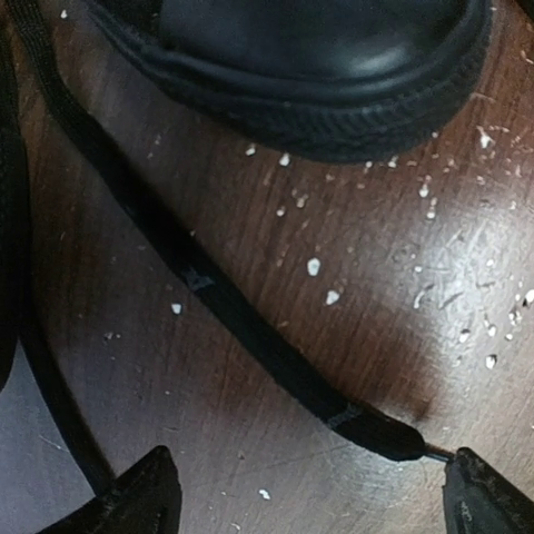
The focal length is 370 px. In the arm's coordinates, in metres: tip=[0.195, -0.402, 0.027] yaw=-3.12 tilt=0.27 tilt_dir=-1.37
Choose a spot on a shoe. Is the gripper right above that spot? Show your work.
Shoe: pixel (328, 80)
Where the gripper would land: (314, 437)
Offset right in the image ≈ 0.004 m
Offset up in the image ≈ 0.091 m
Image right, in the arm's axes = (cos(yaw), sin(yaw)) = (cos(-3.12), sin(-3.12)) = (-1.000, -0.022)
Image up, in the arm's axes = (-sin(yaw), cos(yaw)) = (0.022, -1.000)
Move = offset right · image right + offset up · image up = 0.004 · (-1.000, -0.022) + 0.091 · (0.022, -1.000) = (-0.002, -0.091) m
New position = tip + move = (0.195, -0.402) + (-0.002, -0.091) = (0.193, -0.493) m
Length of the move = √((-0.002)² + (-0.091)²) = 0.091 m
Lined up (within 0.02 m)? 0.091 ≥ 0.02, so no
